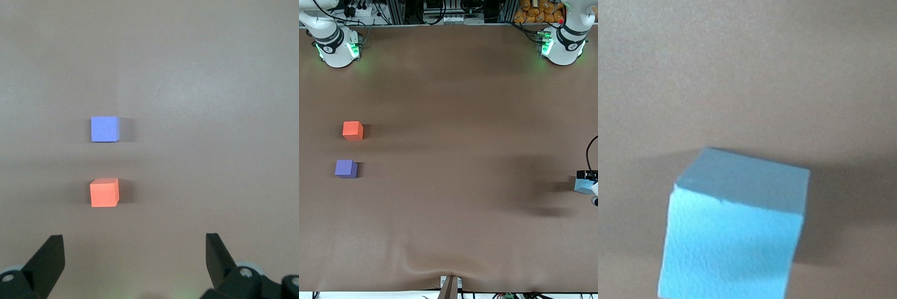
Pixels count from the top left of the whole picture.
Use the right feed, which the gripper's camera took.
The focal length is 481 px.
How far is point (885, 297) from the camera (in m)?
0.274
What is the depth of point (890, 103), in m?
0.233
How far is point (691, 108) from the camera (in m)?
0.245
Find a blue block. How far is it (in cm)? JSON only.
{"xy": [735, 250], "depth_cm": 21.3}
